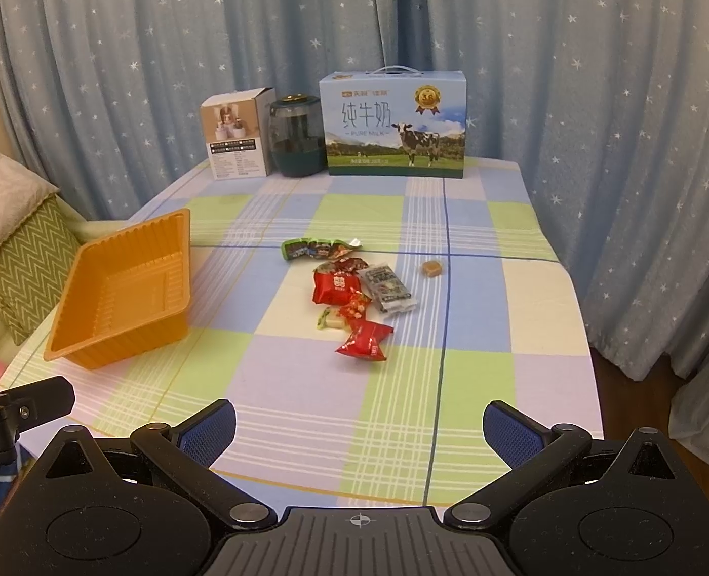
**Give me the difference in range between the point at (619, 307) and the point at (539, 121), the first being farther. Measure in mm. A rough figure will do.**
It's 295 millimeters farther away.

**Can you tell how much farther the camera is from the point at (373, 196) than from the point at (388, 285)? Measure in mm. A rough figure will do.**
225 millimeters, approximately.

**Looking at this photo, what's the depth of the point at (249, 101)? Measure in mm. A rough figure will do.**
Estimated at 691 millimeters.

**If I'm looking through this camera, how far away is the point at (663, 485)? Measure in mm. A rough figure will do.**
Depth: 49 millimeters.

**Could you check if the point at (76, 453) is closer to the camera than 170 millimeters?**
yes

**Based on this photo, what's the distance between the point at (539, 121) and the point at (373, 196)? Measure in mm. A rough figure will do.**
Estimated: 491 millimeters.

